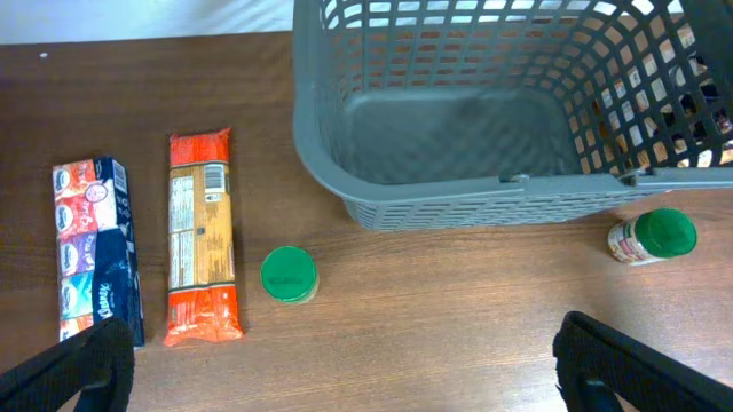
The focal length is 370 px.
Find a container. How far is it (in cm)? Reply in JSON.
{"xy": [512, 112], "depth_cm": 59.7}
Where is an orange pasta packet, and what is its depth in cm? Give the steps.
Position in the image: (202, 291)
Edges: (190, 135), (203, 338)
Apparent size = sqrt((203 - 190)^2 + (338 - 135)^2) = 203 px
True size ≈ 29.3 cm
Distance from the camera = focal length * true size / apparent size = 370 * 29.3 / 203 = 53.4 cm
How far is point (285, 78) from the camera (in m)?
0.633
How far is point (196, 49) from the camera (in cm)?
64.4
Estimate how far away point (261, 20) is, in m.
0.640
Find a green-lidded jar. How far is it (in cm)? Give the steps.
Position in the image: (289, 272)
Edges: (289, 246), (289, 303)
Apparent size = 303 - 246 = 57 px
True size ≈ 6.8 cm
Distance from the camera = focal length * true size / apparent size = 370 * 6.8 / 57 = 44.1 cm
